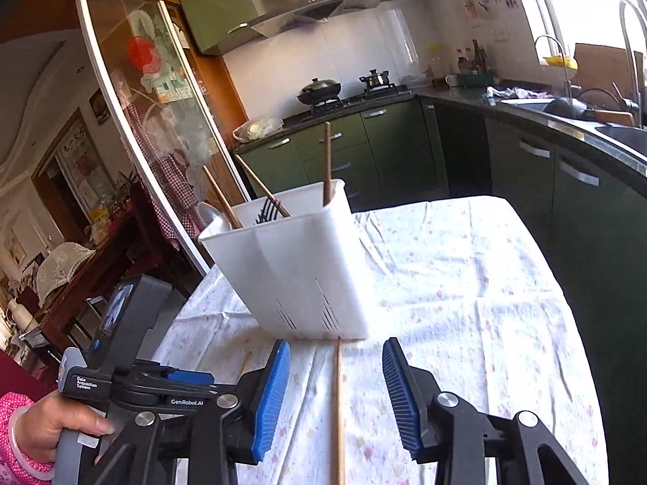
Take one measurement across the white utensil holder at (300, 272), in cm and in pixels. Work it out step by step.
Physical size: about 15.8 cm
Edge pixels: (267, 199), (309, 338)
Size in the image = sqrt((309 - 267)^2 + (338 - 199)^2) = 145 px
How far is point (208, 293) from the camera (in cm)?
48.9
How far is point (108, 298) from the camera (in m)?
1.981
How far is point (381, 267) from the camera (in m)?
0.383
